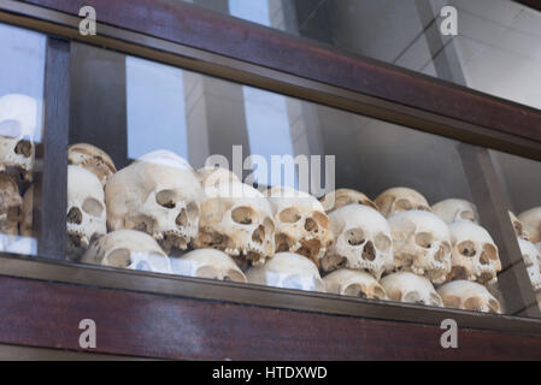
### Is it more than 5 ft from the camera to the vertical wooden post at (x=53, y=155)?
yep

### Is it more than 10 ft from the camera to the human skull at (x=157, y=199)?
nope

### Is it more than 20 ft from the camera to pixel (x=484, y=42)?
nope

